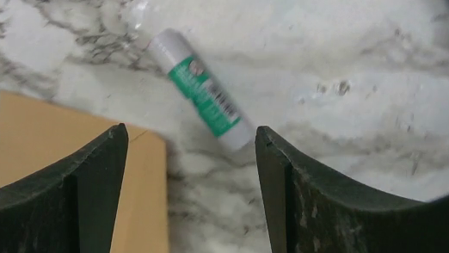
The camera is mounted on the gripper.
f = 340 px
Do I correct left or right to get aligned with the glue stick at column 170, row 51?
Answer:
left
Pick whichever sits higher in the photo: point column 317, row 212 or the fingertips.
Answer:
the fingertips
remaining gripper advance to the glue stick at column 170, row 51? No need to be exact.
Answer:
6 centimetres
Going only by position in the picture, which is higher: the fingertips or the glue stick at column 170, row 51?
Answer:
the glue stick at column 170, row 51
